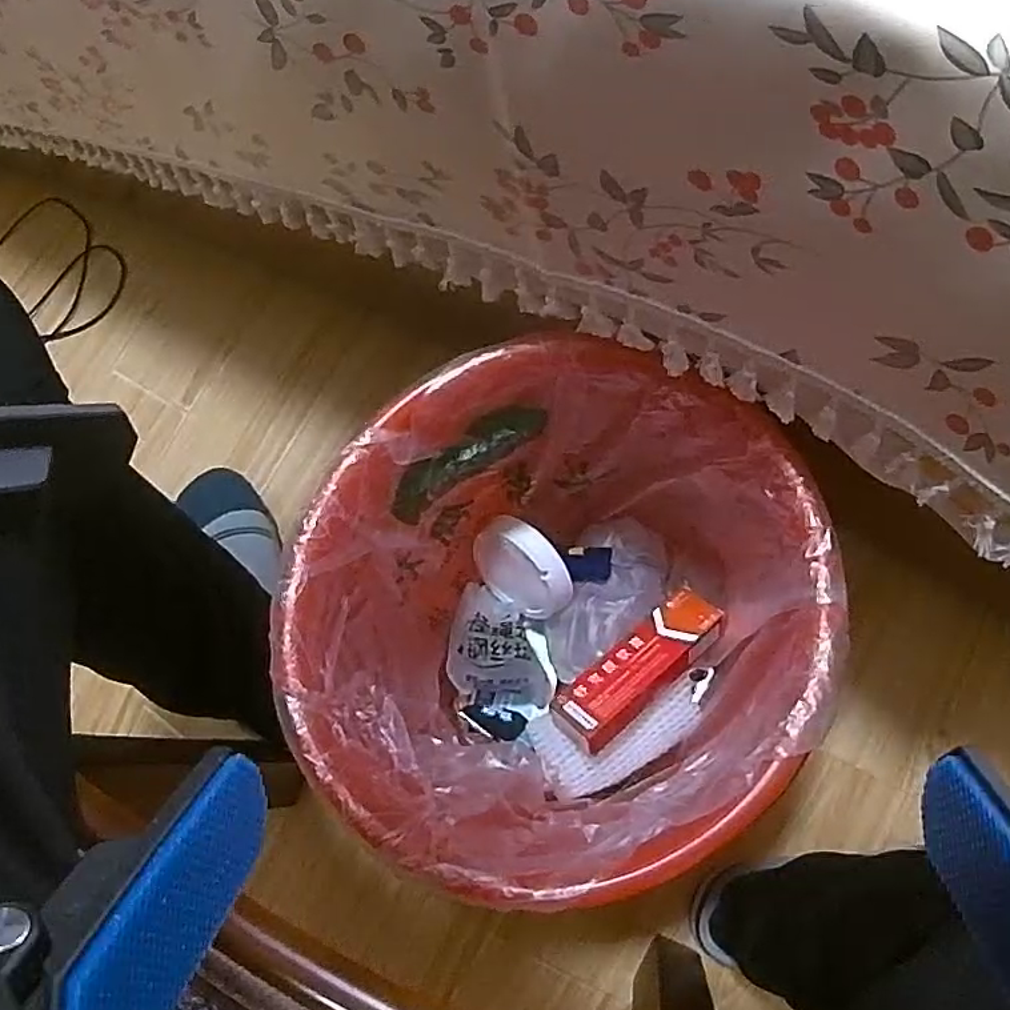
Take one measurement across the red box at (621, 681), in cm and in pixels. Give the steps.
Physical size: about 13.6 cm
Endpoints: (573, 727), (708, 602)
Size in the image = sqrt((708 - 573)^2 + (727 - 602)^2) = 184 px
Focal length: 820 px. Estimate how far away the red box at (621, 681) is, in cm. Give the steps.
Depth = focal length * physical size / size in the image = 820 * 13.6 / 184 = 60.6 cm
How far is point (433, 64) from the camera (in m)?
0.291
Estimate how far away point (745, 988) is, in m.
0.599
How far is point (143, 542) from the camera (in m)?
0.411
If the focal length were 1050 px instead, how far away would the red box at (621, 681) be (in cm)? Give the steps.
Depth = focal length * physical size / size in the image = 1050 * 13.6 / 184 = 77.6 cm
